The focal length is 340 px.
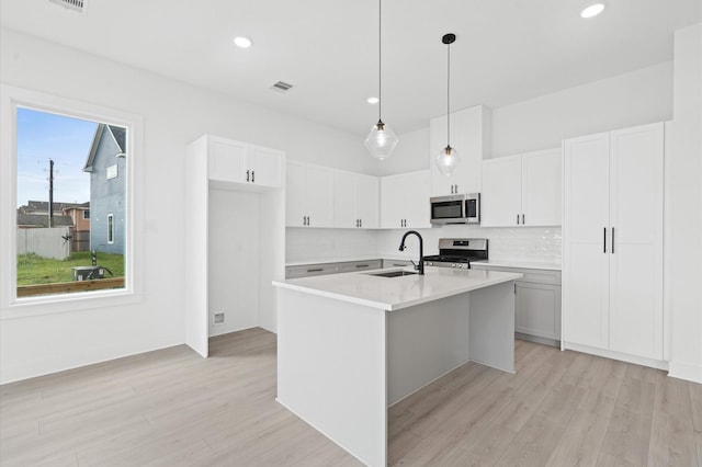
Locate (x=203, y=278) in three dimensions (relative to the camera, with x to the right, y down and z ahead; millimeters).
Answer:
(-1519, 469, 3500)

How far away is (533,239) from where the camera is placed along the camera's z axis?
4.37m

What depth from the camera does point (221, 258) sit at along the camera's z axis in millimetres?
4273

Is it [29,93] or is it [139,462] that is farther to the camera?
[29,93]

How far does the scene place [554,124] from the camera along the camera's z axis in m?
4.21

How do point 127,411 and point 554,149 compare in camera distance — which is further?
point 554,149

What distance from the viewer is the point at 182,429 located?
2.19m

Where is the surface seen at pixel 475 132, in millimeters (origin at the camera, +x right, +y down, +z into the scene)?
(1699, -1385, 4641)

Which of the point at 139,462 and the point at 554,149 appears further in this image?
the point at 554,149

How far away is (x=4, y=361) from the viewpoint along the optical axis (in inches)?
112

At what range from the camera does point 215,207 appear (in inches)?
165

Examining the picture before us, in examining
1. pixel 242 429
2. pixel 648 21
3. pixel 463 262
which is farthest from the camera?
pixel 463 262

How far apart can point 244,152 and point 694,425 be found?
4325 millimetres

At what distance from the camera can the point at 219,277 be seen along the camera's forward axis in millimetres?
4281

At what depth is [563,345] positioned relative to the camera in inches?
143

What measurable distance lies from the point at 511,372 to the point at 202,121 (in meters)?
4.21

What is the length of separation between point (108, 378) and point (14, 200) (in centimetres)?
174

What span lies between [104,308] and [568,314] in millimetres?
4743

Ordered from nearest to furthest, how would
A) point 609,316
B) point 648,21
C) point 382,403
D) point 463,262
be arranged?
1. point 382,403
2. point 648,21
3. point 609,316
4. point 463,262

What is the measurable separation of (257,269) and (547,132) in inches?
164

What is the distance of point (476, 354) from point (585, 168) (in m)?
2.20

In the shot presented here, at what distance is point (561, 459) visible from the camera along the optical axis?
1.88 metres

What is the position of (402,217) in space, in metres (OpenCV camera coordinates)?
(0.82, -0.26, 5.46)
